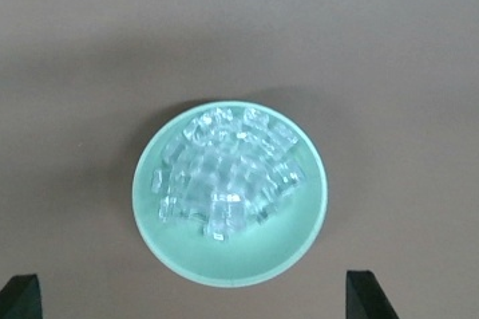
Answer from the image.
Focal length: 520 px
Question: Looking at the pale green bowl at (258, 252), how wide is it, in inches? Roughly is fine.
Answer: My estimate is 5 inches.

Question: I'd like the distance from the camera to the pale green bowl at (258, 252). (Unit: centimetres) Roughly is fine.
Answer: I'd say 38 centimetres.

